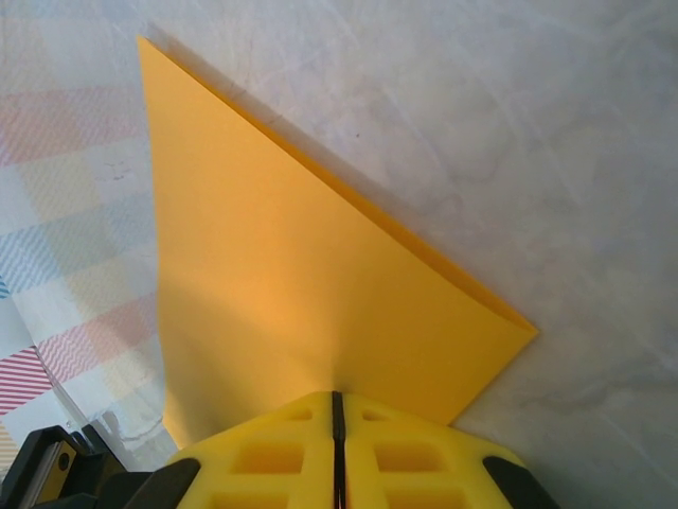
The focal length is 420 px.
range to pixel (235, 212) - 9.3 centimeters
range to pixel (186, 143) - 9.5 centimeters
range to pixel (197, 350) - 14.5 centimeters
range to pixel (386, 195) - 6.2 centimeters
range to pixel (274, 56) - 6.6 centimeters
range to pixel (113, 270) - 17.6 centimeters
